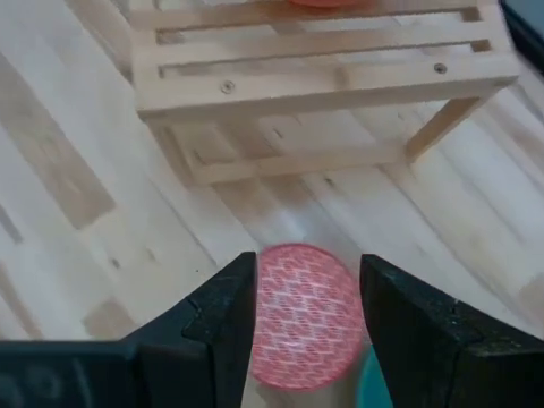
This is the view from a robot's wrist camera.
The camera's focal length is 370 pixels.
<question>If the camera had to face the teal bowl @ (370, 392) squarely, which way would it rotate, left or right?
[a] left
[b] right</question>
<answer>b</answer>
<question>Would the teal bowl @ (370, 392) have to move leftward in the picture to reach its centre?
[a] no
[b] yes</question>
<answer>b</answer>
